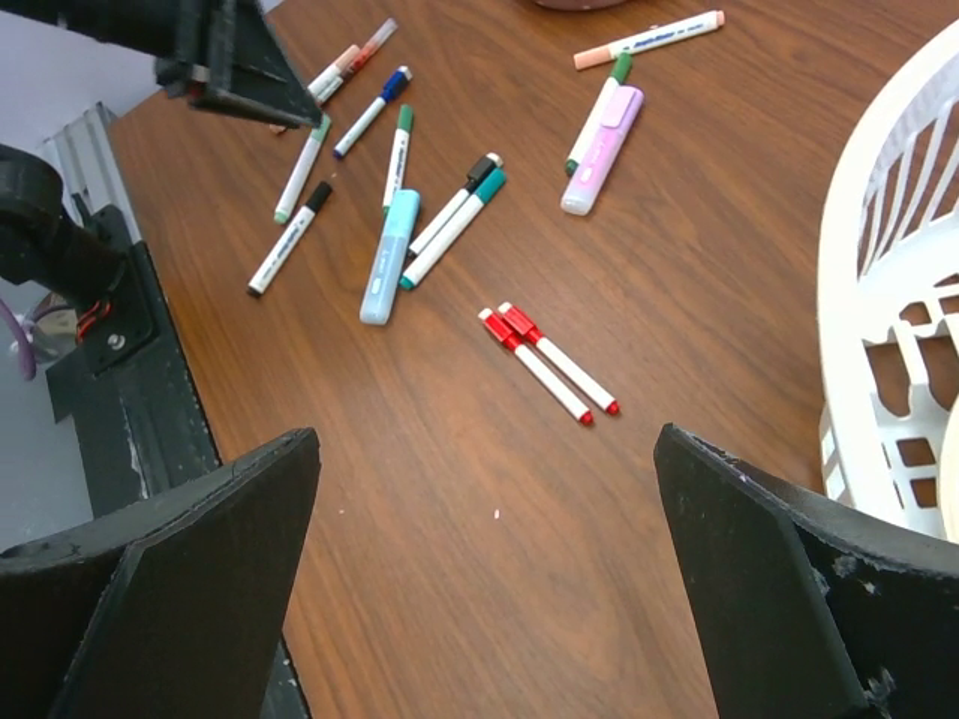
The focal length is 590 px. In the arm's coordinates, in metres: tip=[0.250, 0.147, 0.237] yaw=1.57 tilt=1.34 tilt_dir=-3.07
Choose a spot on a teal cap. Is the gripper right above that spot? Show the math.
Teal cap: at (495, 180)
Going straight down, the gripper lands at: (599, 562)
Offset right in the picture ≈ -0.059 m
Offset up in the picture ≈ 0.293 m
Picture right, in the arm's axes = (cos(yaw), sin(yaw)) = (cos(1.57), sin(1.57)) = (0.001, 1.000)
Picture up, in the arm's axes = (-sin(yaw), cos(yaw)) = (-1.000, 0.001)
Move = offset right × picture right + offset up × picture up = -0.059 × (0.001, 1.000) + 0.293 × (-1.000, 0.001) = (-0.293, -0.059) m
Target = tip + move = (0.250, 0.147) + (-0.293, -0.059) = (-0.043, 0.088) m
Length of the move = √((-0.293)² + (-0.059)²) = 0.299 m
Lined up (within 0.02 m)? 0.299 ≥ 0.02, so no
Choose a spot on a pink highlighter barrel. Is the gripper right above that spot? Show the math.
Pink highlighter barrel: at (624, 105)
Going straight down, the gripper lands at: (599, 562)
Offset right in the picture ≈ 0.048 m
Offset up in the picture ≈ 0.333 m
Picture right, in the arm's axes = (cos(yaw), sin(yaw)) = (cos(1.57), sin(1.57)) = (0.001, 1.000)
Picture up, in the arm's axes = (-sin(yaw), cos(yaw)) = (-1.000, 0.001)
Move = offset right × picture right + offset up × picture up = 0.048 × (0.001, 1.000) + 0.333 × (-1.000, 0.001) = (-0.333, 0.048) m
Target = tip + move = (0.250, 0.147) + (-0.333, 0.048) = (-0.083, 0.195) m
Length of the move = √((-0.333)² + 0.048²) = 0.336 m
Lined up (within 0.02 m)? 0.336 ≥ 0.02, so no
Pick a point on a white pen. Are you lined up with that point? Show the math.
White pen: at (291, 235)
Going straight down, the gripper lands at: (599, 562)
Offset right in the picture ≈ -0.245 m
Offset up in the picture ≈ 0.281 m
Picture right, in the arm's axes = (cos(yaw), sin(yaw)) = (cos(1.57), sin(1.57)) = (0.001, 1.000)
Picture up, in the arm's axes = (-sin(yaw), cos(yaw)) = (-1.000, 0.001)
Move = offset right × picture right + offset up × picture up = -0.245 × (0.001, 1.000) + 0.281 × (-1.000, 0.001) = (-0.281, -0.245) m
Target = tip + move = (0.250, 0.147) + (-0.281, -0.245) = (-0.031, -0.098) m
Length of the move = √((-0.281)² + (-0.245)²) = 0.373 m
Lined up (within 0.02 m)? 0.373 ≥ 0.02, so no
